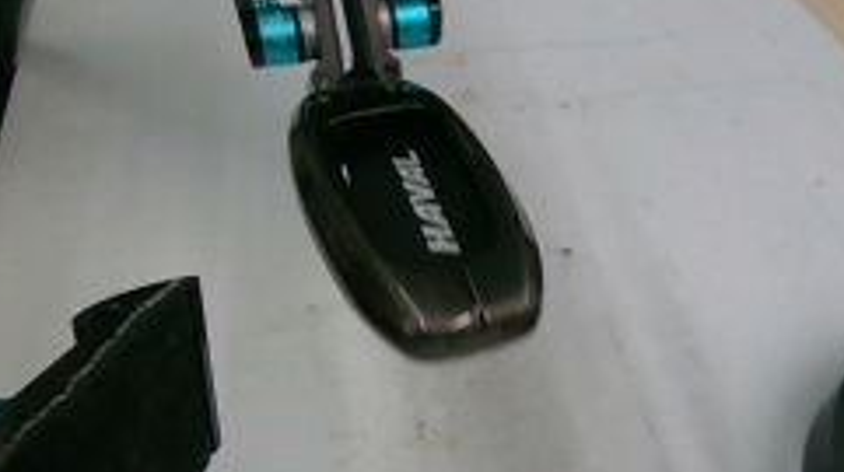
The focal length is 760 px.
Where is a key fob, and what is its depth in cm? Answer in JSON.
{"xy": [418, 225], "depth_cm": 15.0}
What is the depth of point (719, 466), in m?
0.287
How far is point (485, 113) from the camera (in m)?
0.422
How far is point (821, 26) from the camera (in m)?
0.526
